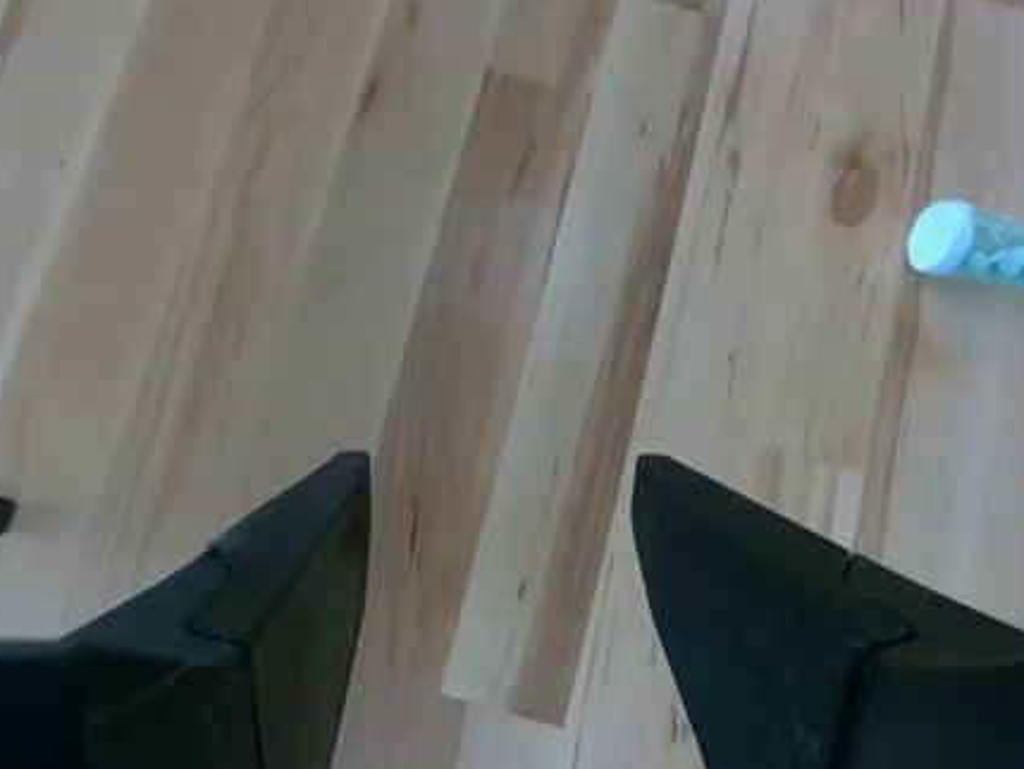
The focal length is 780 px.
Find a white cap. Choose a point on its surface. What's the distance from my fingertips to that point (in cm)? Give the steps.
Where the fingertips would meet: at (518, 493), depth ~ 11.0 cm
White cap: at (944, 230), depth ~ 28.2 cm
Ahead = object depth - fingertip depth = 28.2 - 11.0 = 17.2 cm
Right of the fingertips ~ 17.2 cm
Down from the fingertips ~ -6.6 cm
Straight-line distance = sqrt(ahead**2 + right**2 + down**2) = sqrt(17.2**2 + 17.2**2 + (-6.6)**2) = 25.2 cm
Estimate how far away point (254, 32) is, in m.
0.301
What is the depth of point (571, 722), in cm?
26.0
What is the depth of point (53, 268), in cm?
27.9
